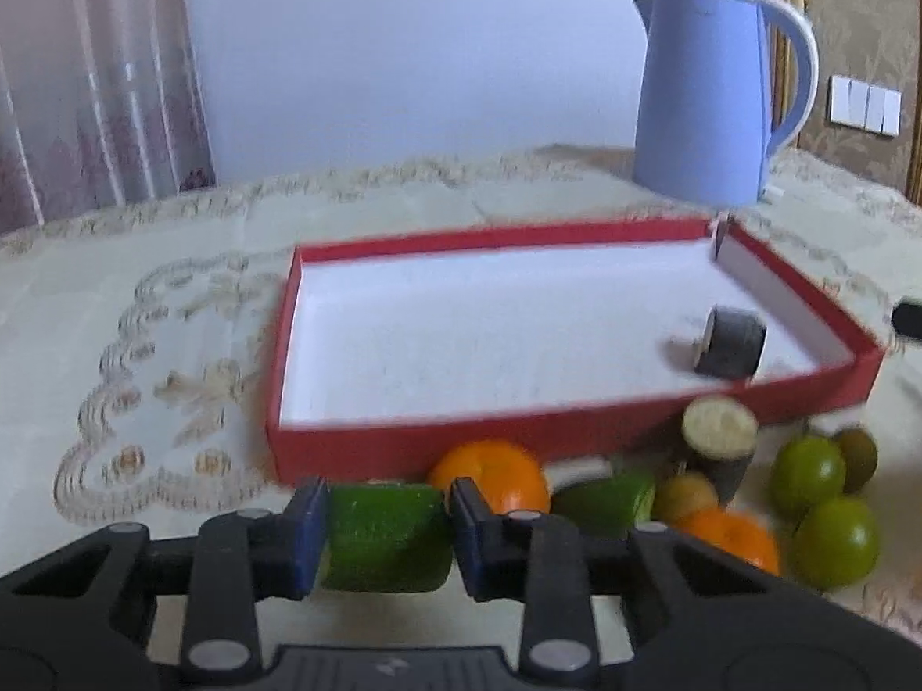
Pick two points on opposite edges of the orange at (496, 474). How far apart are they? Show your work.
Actual size ≈ 4.0 cm
Edges: (445, 455), (549, 495)
Size in pixels = sqrt((549 - 445)^2 + (495 - 455)^2) = 111 px
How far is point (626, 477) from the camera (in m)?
0.195
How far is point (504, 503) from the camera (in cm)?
18.5
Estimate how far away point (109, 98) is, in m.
1.041
